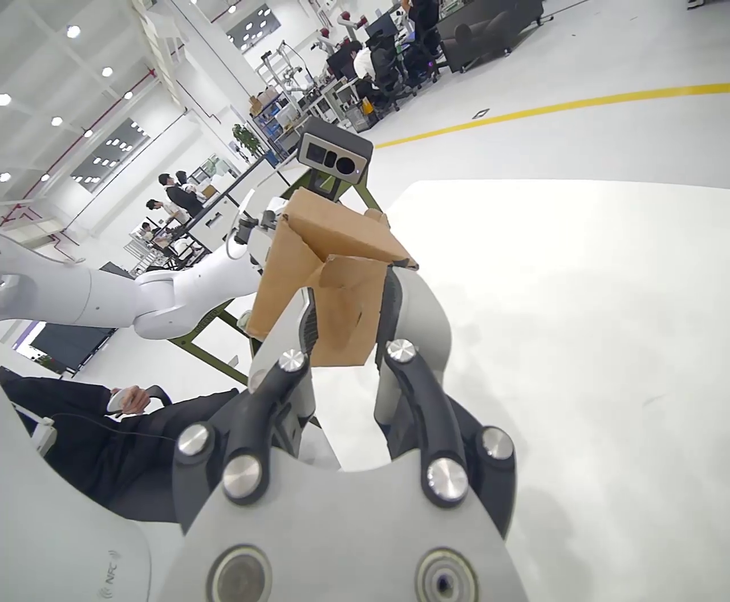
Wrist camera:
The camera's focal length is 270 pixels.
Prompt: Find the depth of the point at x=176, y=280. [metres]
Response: 0.44 metres

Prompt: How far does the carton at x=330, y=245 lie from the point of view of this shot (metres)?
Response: 0.16 metres

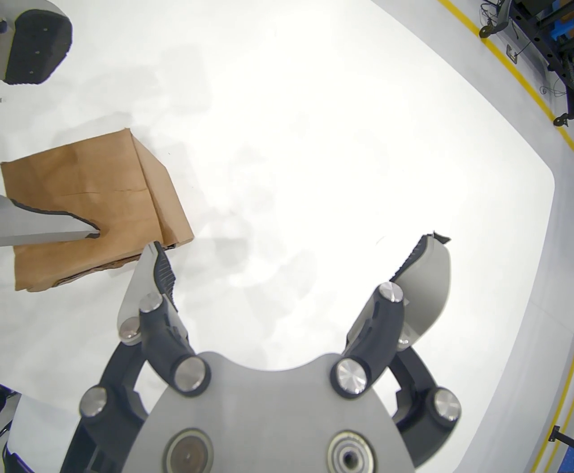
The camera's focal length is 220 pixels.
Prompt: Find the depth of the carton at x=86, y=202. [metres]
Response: 0.13 metres

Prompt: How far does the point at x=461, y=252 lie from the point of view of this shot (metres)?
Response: 0.30 metres

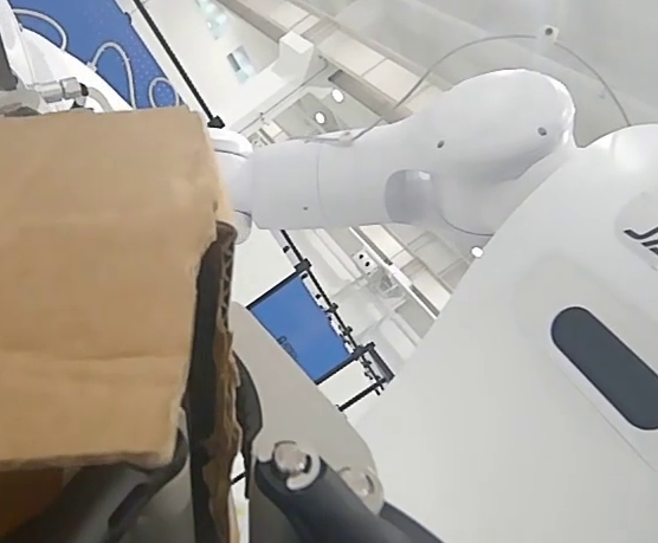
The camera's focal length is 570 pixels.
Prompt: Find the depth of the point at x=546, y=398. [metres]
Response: 0.31 metres

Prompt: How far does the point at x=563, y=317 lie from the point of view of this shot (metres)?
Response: 0.31 metres

